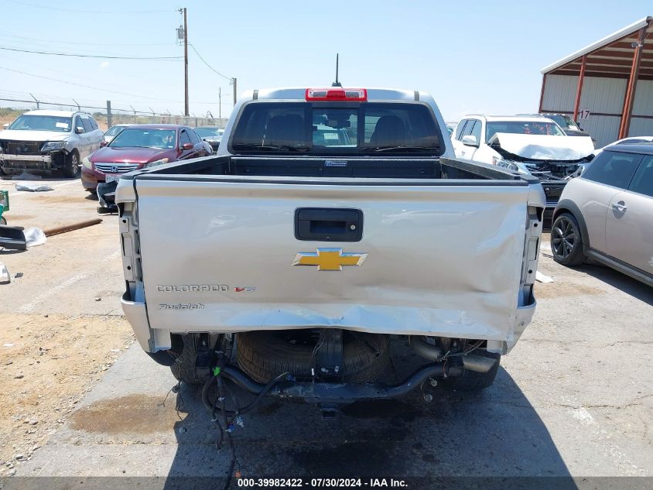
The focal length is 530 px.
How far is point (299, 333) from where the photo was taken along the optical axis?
3.29m

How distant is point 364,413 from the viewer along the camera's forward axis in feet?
12.3

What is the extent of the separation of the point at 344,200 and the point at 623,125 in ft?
69.3

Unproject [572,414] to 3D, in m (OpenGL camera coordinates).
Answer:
(1.79, -1.23, -3.82)

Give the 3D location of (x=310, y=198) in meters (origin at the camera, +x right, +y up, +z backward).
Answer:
(-0.08, 0.23, -2.62)

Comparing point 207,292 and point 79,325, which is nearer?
point 207,292

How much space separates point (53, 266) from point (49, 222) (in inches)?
127

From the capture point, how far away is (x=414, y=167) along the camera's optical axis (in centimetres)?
459

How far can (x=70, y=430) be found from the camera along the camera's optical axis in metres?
3.48

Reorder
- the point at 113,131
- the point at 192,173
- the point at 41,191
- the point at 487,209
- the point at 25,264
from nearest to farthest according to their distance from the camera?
the point at 487,209
the point at 192,173
the point at 25,264
the point at 41,191
the point at 113,131

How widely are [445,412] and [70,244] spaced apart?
679cm

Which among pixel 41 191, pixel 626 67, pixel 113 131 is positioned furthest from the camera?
pixel 626 67

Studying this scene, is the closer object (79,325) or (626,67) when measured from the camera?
(79,325)

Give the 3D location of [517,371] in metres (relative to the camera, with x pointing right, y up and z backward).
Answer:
(1.63, -1.07, -4.46)

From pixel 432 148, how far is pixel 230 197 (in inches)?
101

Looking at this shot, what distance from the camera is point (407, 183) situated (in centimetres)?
260

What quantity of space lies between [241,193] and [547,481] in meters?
2.41

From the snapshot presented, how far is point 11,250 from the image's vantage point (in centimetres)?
782

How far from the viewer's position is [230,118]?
15.6 ft

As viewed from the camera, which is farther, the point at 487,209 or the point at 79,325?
the point at 79,325

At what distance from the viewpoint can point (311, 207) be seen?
2.62 metres

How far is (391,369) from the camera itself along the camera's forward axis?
4.06 metres

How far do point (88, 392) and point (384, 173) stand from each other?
116 inches
